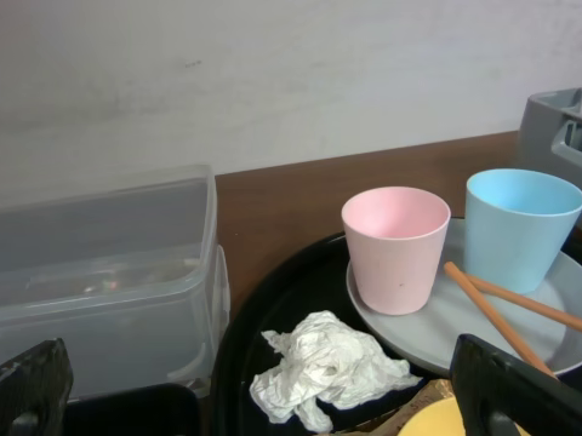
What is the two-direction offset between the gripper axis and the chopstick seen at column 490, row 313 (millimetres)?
Right by 155 mm; down by 104 mm
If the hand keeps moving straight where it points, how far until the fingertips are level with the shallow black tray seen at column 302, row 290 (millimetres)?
225 mm
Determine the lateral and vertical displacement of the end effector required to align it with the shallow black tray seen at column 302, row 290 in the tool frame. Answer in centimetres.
Right by 3.5 cm; down by 14.5 cm
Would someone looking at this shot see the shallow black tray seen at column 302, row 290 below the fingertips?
No
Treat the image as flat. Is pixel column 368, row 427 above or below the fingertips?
Below
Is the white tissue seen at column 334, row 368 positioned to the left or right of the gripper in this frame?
Right
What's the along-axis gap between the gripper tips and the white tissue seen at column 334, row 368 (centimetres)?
10.7 cm
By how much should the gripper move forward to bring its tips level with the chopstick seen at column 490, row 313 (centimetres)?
14.2 cm
